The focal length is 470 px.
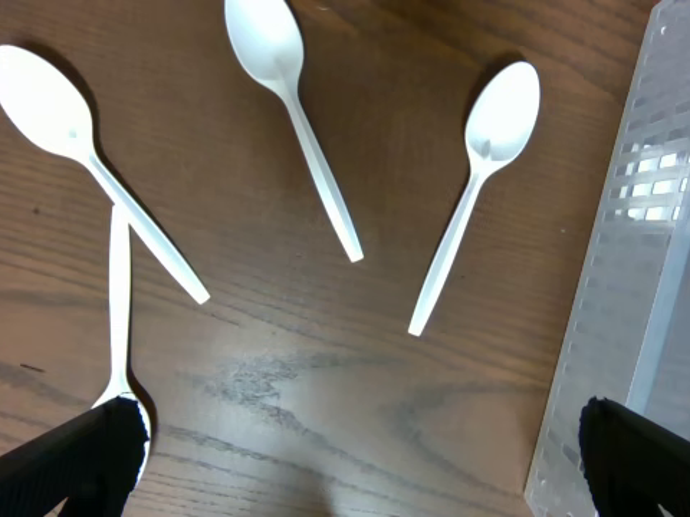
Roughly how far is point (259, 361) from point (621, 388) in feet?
0.63

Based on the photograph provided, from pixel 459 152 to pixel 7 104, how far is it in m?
0.25

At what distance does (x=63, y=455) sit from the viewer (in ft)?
0.24

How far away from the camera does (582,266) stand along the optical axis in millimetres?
286

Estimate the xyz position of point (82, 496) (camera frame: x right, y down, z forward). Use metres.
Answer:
(-0.046, 0.042, 0.083)

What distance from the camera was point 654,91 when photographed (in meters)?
0.25

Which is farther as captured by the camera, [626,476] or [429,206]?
[429,206]

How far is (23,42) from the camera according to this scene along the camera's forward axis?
0.26m

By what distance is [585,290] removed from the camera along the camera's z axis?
0.910 feet

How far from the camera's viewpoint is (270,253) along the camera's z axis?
0.904 feet

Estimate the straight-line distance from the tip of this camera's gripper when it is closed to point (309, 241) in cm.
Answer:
18.7

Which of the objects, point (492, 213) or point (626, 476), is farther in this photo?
point (492, 213)

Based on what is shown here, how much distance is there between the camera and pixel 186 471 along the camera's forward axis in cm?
28.3

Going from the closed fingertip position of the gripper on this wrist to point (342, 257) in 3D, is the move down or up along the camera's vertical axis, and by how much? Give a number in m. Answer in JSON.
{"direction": "up", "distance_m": 0.034}

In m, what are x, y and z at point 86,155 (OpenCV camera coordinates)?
(-0.143, -0.057, 0.262)

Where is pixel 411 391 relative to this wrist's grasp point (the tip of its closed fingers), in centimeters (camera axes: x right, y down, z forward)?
(4.0, 4.8, 19.2)

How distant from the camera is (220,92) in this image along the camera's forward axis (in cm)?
26.7

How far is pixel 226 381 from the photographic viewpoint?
0.919ft

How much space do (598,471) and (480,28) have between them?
25.8 centimetres

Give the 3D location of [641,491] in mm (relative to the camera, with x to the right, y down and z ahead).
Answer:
(48, 38, 74)

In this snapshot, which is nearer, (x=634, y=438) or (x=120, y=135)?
(x=634, y=438)

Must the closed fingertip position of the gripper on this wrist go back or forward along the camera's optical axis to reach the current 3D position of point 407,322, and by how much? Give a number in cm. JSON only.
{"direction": "forward", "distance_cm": 18.8}

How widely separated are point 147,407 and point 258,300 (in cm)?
9.2

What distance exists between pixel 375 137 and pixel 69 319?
0.677 feet

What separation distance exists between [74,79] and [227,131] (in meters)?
0.09
